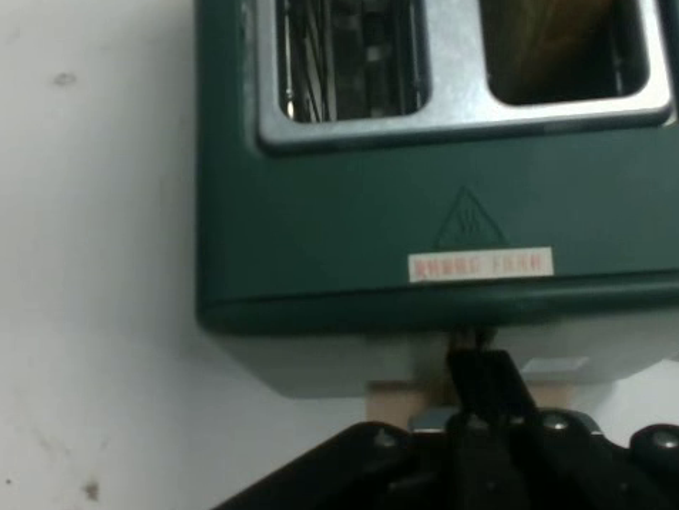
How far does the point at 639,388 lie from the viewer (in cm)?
32.9

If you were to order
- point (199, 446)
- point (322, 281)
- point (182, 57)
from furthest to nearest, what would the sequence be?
point (182, 57) → point (199, 446) → point (322, 281)

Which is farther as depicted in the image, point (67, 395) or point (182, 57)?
point (182, 57)

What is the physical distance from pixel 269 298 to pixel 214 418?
0.167 m

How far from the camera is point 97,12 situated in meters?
0.391

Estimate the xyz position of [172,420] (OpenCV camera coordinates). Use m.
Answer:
(-0.065, 0.065, 0.340)

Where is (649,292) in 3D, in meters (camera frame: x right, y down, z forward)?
(0.064, 0.008, 0.180)

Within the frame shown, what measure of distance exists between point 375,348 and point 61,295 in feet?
0.642

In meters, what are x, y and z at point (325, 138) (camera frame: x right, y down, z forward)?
(-0.003, -0.026, 0.190)

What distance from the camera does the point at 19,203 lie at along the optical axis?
370mm

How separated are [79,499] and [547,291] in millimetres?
228

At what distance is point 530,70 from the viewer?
0.754ft

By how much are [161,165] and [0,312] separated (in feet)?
0.293

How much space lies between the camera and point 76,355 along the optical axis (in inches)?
13.78

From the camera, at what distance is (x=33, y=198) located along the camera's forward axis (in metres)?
0.370

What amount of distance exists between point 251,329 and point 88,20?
25.4cm

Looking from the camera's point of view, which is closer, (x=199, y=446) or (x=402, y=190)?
(x=402, y=190)

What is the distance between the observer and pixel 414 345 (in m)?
0.203

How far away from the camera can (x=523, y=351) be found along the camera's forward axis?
217 mm

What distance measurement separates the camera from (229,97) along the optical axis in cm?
19.5

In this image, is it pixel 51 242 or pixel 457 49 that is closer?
pixel 457 49

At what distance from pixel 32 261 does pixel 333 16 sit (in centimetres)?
16.4

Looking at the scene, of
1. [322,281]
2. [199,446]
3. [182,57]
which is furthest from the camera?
[182,57]
